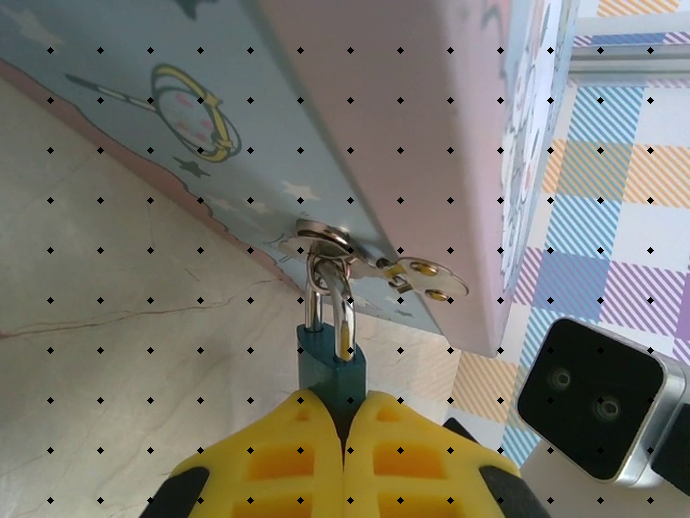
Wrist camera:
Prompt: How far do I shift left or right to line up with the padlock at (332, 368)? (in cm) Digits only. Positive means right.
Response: -0.2

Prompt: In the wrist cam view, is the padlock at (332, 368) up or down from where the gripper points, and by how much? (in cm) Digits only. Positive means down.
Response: -1.7

